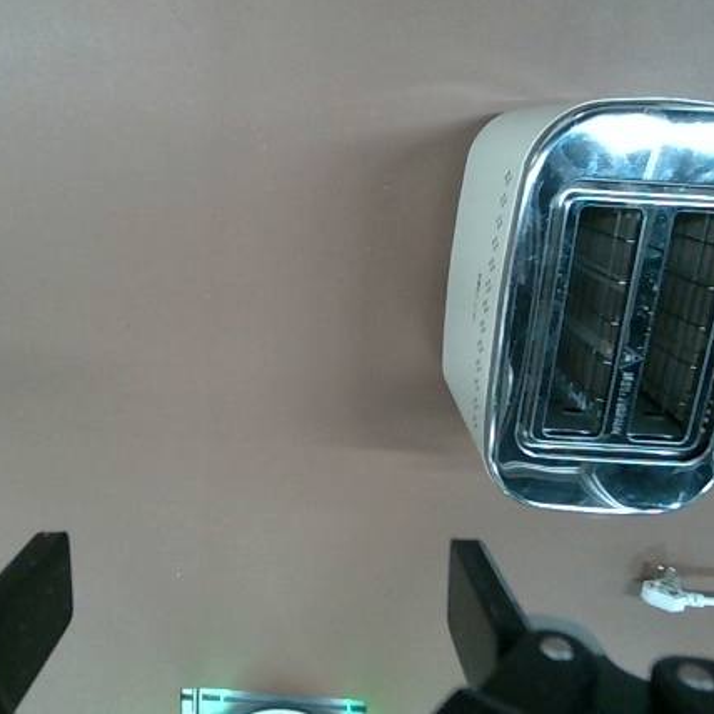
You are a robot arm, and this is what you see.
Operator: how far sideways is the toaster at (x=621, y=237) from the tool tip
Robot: 195 mm to the right.
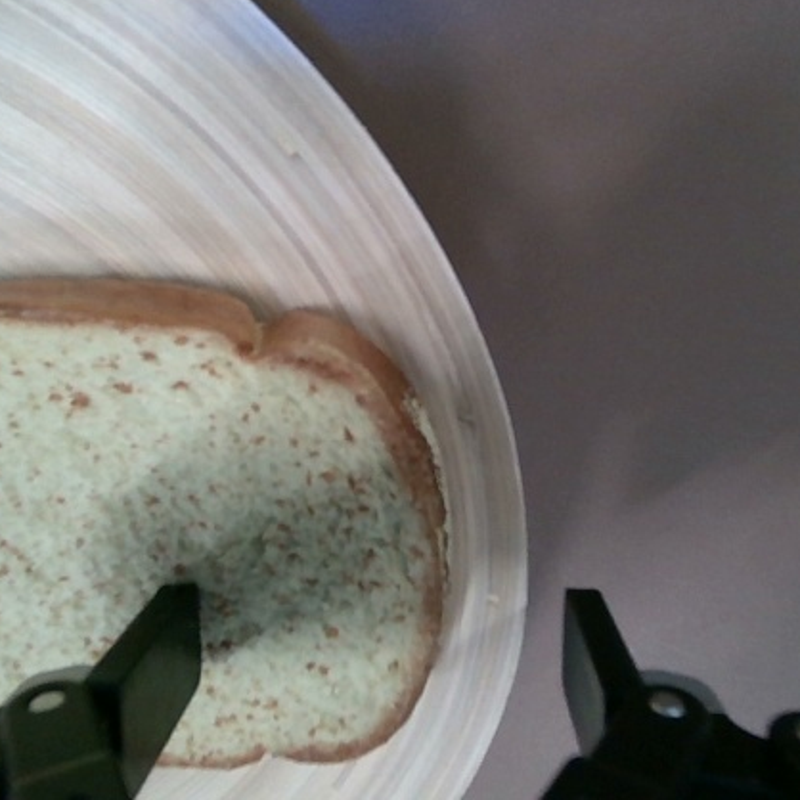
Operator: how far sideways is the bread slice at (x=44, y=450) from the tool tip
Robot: 63 mm to the left.
